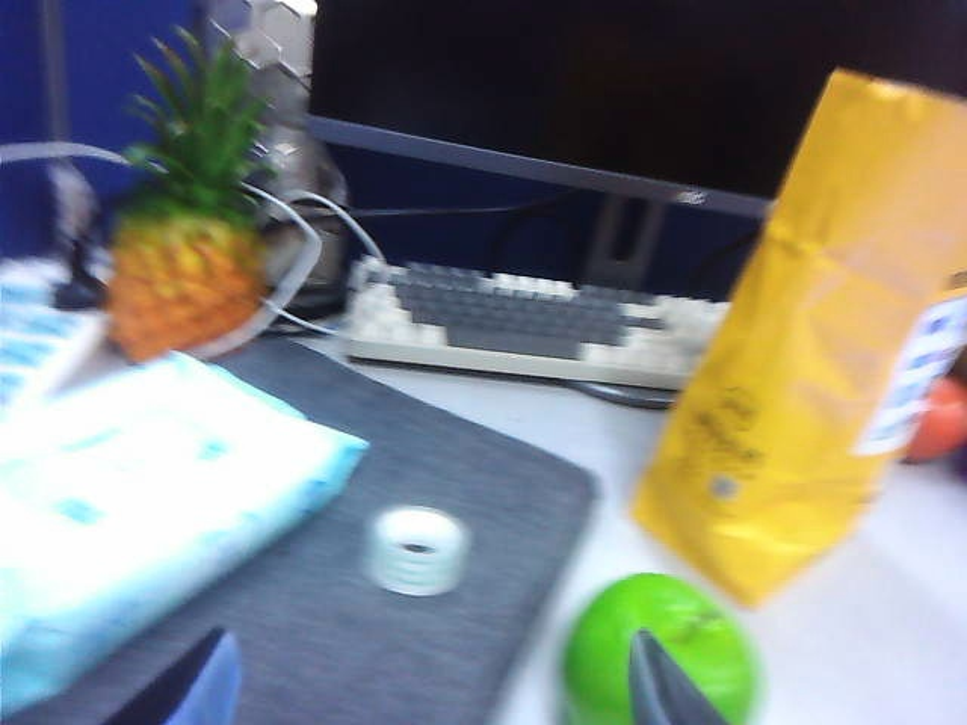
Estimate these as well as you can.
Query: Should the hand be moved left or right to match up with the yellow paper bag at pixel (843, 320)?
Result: Right.
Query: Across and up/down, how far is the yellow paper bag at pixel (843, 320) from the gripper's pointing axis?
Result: 17 centimeters to the right, 6 centimeters down.
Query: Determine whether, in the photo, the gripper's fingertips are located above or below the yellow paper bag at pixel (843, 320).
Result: Below.
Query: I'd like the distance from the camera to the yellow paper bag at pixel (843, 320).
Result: 32 centimeters.
